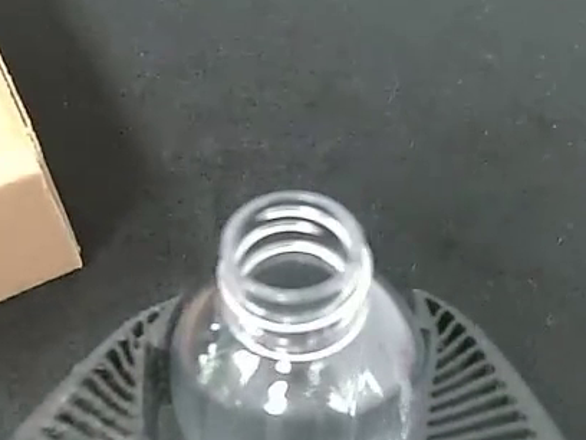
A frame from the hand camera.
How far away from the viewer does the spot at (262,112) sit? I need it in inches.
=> It's about 9.2 in away.
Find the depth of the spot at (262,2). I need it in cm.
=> It's 26.5 cm away.
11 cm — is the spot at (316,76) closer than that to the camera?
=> No
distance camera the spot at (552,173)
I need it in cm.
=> The camera is 22.7 cm from the spot at (552,173).
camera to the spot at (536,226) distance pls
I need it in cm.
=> Roughly 21.6 cm.
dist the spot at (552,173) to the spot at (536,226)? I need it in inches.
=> Just about 0.9 in.
